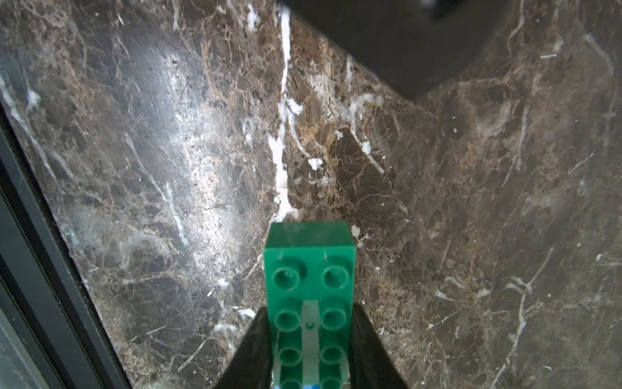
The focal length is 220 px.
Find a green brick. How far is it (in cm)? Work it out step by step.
Pixel: (309, 250)
Edges: (267, 304), (352, 304)
Size in the image = 352 − 267 = 85 px
Actual size ≈ 3.1 cm
Distance = focal length × actual size ÷ size in the image = 220 × 3.1 ÷ 85 = 8.0 cm
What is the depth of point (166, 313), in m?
0.18
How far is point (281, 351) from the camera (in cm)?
7.9
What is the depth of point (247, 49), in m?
0.14
